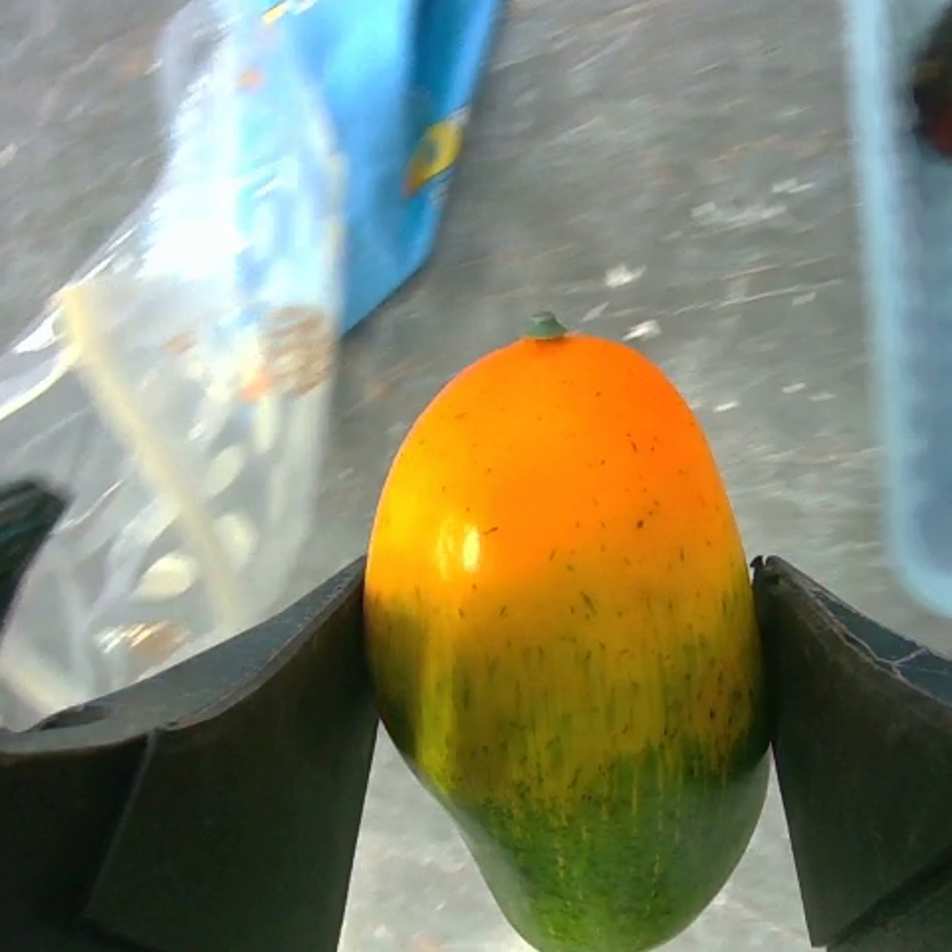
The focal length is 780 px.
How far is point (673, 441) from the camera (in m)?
0.11
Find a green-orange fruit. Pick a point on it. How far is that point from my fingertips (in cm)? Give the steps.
Where the fingertips would meet: at (573, 566), depth ≈ 14.9 cm
Green-orange fruit: at (564, 639), depth ≈ 10.2 cm
Forward = object depth − fingertip depth = 10.2 − 14.9 = -4.7 cm
Right of the fingertips ≈ -0.1 cm
Down from the fingertips ≈ 0.4 cm
Distance = √(forward² + right² + down²) = √((-4.7)² + (-0.1)² + 0.4²) = 4.7 cm
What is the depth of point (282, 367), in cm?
21.6
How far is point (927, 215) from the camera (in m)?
0.26
